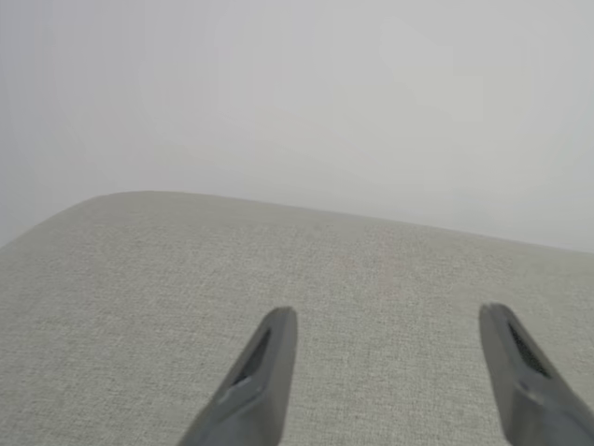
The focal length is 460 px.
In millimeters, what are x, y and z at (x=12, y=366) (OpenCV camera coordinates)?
(-161, 83, 291)

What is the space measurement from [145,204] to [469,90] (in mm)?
414

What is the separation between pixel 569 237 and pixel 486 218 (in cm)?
13.5

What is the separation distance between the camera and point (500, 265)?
37.4cm

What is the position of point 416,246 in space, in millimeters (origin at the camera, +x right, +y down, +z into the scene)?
(108, 21, 408)

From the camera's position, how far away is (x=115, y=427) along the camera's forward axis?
25.0cm

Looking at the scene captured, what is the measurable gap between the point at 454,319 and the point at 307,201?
0.400 meters

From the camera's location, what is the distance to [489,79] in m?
0.570

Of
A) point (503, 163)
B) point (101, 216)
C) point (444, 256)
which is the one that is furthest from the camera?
point (503, 163)

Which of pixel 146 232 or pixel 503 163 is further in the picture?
pixel 503 163

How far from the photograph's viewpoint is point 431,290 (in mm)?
343

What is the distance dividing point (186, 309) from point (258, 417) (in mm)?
267

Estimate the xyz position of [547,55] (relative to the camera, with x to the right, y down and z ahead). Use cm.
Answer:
(31.6, -21.6, 54.3)

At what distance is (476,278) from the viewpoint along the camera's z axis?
0.355 metres

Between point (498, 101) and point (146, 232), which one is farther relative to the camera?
point (498, 101)

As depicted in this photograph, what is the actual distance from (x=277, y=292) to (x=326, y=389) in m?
0.100

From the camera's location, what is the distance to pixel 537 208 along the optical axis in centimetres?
62.8

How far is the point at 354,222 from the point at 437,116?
24.4cm

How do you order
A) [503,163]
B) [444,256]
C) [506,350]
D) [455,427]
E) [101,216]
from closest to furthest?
[506,350] < [455,427] < [444,256] < [101,216] < [503,163]

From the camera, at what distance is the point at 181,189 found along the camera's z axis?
2.349ft

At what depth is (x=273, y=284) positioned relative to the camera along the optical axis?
0.358 metres

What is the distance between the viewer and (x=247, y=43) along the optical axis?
613 mm

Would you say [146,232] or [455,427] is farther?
[146,232]
